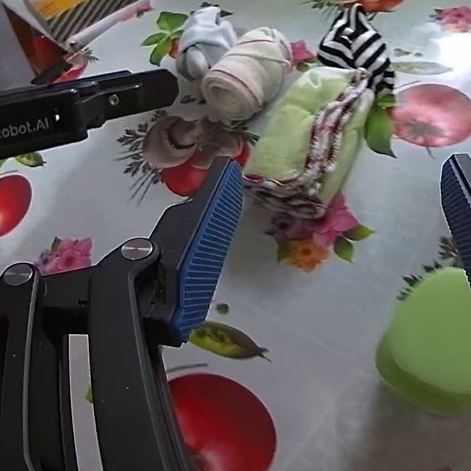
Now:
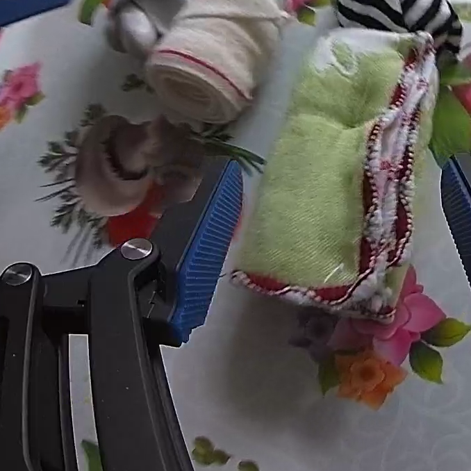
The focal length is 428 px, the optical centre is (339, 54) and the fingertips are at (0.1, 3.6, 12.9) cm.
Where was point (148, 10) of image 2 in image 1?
[204, 51]
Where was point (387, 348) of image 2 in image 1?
[320, 238]
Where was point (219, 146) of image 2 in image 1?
[240, 133]
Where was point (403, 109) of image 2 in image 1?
[340, 102]
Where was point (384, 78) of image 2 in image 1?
[335, 89]
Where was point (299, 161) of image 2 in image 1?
[282, 124]
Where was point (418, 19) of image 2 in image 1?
[363, 63]
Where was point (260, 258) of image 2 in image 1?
[253, 164]
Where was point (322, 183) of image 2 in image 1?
[293, 134]
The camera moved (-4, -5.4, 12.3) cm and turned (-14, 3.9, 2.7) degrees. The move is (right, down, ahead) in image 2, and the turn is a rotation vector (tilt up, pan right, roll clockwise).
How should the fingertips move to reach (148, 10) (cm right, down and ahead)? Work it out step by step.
Same point in image 1: (204, 51)
Lens distortion: too large to triangulate
Estimated depth ≈ 19.0 cm
Right of the camera ≈ -9.2 cm
Down from the camera ≈ -2.1 cm
Offset = (right, down, depth) − fingertips = (-9.2, -2.1, 19.0) − (0.1, 3.6, 12.9) = (-9.3, -5.7, 6.1) cm
Would closing now pinch that exact spot? no
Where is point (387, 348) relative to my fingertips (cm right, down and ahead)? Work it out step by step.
Same point in image 1: (320, 238)
Lens distortion: too large to triangulate
Estimated depth ≈ 12.2 cm
Right of the camera ≈ 1.7 cm
Down from the camera ≈ 10.2 cm
Offset = (right, down, depth) − fingertips = (1.7, 10.2, 12.2) − (0.1, 3.6, 12.9) = (1.6, 6.6, -0.7) cm
Would closing now pinch that exact spot? no
